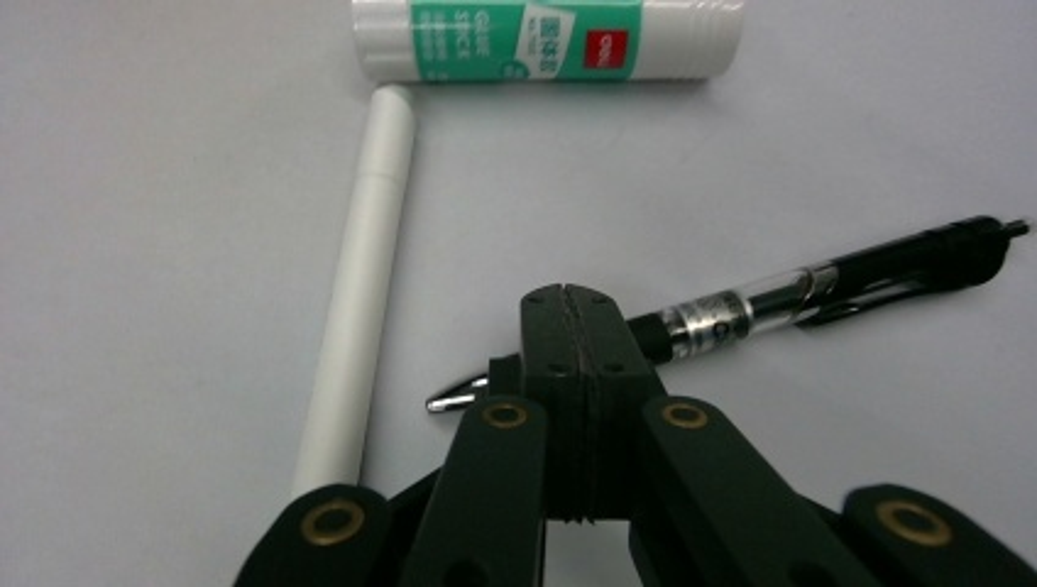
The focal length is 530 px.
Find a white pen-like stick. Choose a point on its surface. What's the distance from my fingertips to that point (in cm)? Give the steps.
Where the fingertips would meet: at (559, 324), depth ~ 11.2 cm
White pen-like stick: at (341, 404), depth ~ 11.3 cm
Ahead = object depth - fingertip depth = 11.3 - 11.2 = 0.1 cm
Right of the fingertips ~ -4.6 cm
Down from the fingertips ~ 1.7 cm
Straight-line distance = sqrt(ahead**2 + right**2 + down**2) = sqrt(0.1**2 + (-4.6)**2 + 1.7**2) = 4.9 cm
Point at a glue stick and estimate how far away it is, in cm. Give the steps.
Location: (426, 40)
Opposite edges: (355, 41), (737, 41)
Span in the image = 737 - 355 = 382 px
True span ~ 9.6 cm
Distance = focal length * true span / span in the image = 530 * 9.6 / 382 = 13.3 cm
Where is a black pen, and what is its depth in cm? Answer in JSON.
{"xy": [945, 260], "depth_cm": 12.4}
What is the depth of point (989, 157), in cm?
14.2
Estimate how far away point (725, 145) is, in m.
0.144
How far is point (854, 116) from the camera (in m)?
0.147
